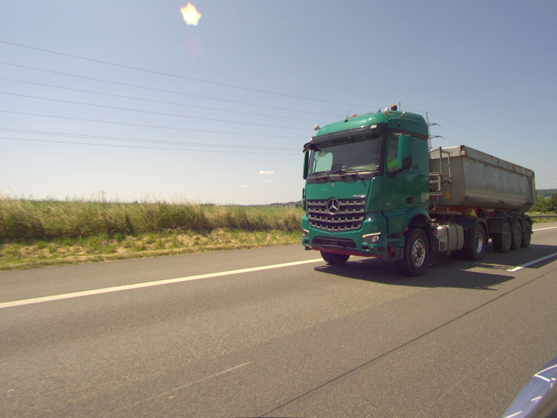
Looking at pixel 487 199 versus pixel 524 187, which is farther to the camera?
pixel 524 187

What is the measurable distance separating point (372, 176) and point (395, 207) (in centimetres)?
78

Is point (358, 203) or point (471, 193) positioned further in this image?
point (471, 193)

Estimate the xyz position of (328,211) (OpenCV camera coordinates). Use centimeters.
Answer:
(117, 5, 810)

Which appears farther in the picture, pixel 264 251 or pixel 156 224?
pixel 156 224

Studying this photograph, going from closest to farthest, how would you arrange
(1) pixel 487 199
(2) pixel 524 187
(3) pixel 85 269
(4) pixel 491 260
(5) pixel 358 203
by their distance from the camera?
(5) pixel 358 203 < (3) pixel 85 269 < (4) pixel 491 260 < (1) pixel 487 199 < (2) pixel 524 187

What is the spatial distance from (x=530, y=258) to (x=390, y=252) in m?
6.13

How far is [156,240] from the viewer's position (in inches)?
510

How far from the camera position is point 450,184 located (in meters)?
9.57

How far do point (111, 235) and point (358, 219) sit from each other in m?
9.24

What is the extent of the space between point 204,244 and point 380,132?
871 cm

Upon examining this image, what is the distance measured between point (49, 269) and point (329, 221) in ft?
22.0

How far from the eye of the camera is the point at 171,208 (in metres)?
14.7

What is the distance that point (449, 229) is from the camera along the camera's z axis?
8909 mm

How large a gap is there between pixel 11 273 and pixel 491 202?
13693mm

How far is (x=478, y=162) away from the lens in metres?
10.3

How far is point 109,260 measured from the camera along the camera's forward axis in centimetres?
967

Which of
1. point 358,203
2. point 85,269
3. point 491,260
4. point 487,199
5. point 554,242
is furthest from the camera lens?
point 554,242

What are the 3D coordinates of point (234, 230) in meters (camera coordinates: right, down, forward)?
(-2.06, 0.94, 15.90)

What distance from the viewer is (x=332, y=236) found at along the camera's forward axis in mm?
8048

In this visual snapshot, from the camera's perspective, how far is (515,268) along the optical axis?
898cm

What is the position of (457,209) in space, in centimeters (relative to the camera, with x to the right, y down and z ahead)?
(563, 0, 1106)

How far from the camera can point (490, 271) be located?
829 cm
